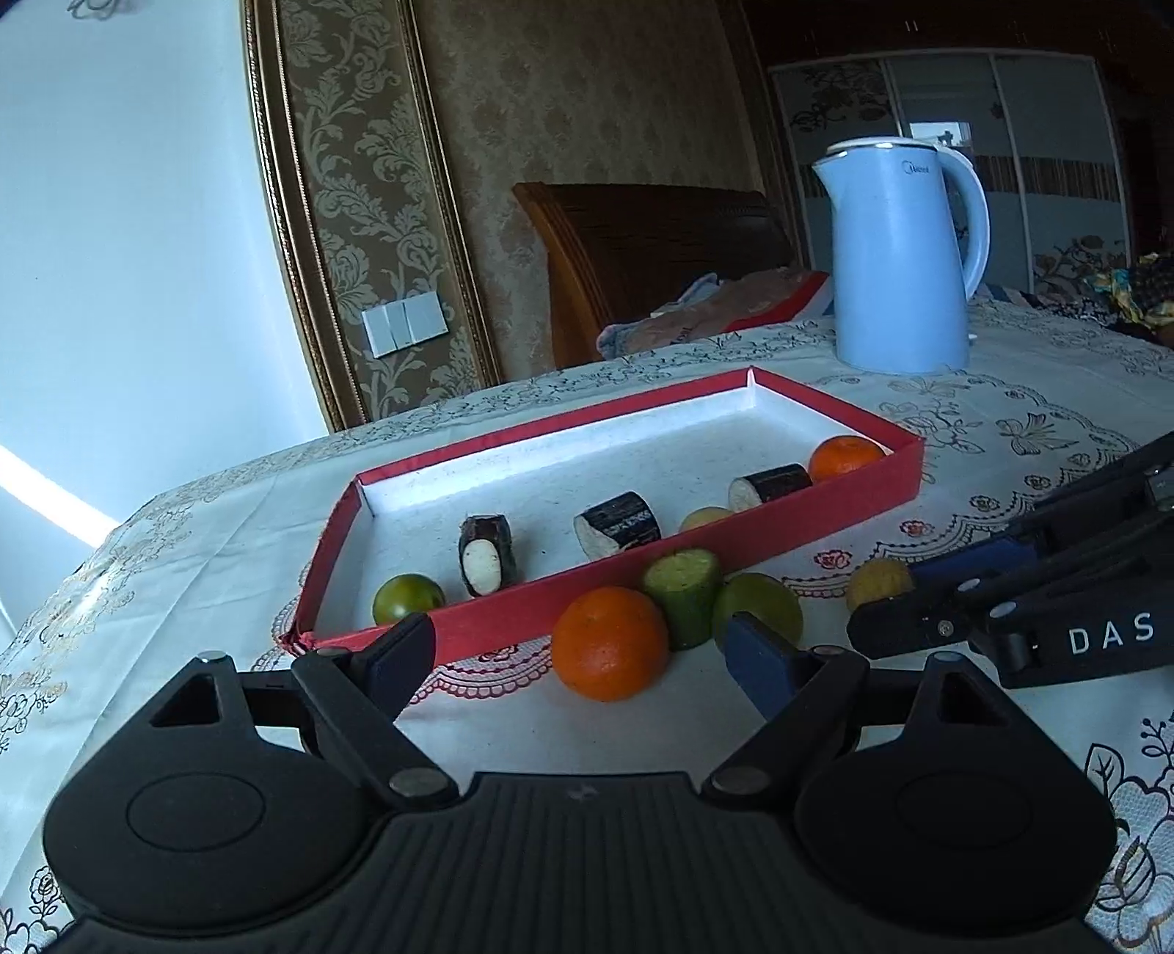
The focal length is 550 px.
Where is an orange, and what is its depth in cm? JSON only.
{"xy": [609, 641], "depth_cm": 18.1}
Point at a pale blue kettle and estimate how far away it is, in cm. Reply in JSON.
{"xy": [902, 279], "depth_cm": 42.6}
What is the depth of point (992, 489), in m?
0.253
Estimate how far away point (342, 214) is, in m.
0.833
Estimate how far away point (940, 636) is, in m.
0.130
